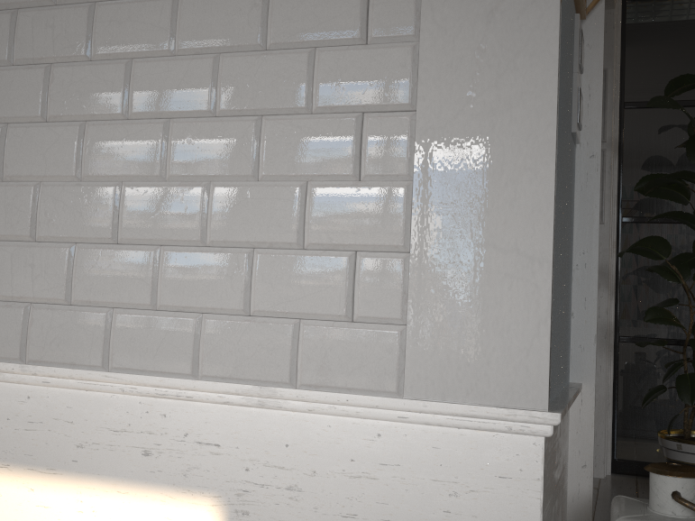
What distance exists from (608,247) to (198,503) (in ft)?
9.17

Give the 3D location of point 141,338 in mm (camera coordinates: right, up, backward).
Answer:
(-377, -143, -1475)

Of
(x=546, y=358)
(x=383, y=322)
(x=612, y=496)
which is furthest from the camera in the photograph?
(x=612, y=496)

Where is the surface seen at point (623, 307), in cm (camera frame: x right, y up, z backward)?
(133, -23, -386)

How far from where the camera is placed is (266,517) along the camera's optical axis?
1.40 m

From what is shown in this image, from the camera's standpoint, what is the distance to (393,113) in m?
1.35

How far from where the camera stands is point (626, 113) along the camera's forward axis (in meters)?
3.91

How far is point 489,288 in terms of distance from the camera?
1271 mm

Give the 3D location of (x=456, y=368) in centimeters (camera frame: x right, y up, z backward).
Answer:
(17, -17, -128)

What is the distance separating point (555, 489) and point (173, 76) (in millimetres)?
1043

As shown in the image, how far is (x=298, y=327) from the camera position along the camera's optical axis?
54.4 inches

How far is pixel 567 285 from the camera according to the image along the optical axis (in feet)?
5.45

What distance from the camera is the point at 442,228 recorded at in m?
1.30

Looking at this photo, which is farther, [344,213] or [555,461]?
[555,461]

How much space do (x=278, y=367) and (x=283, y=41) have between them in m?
0.58

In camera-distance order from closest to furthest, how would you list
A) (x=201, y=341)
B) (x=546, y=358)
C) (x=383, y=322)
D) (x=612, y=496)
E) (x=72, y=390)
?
(x=546, y=358), (x=383, y=322), (x=201, y=341), (x=72, y=390), (x=612, y=496)

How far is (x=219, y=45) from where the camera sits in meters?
1.46

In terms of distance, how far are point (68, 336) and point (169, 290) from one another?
23cm

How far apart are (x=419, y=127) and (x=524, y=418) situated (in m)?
0.50

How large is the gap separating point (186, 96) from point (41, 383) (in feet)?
2.03

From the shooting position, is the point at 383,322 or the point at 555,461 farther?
the point at 555,461

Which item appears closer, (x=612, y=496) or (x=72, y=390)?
(x=72, y=390)

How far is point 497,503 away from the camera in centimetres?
127
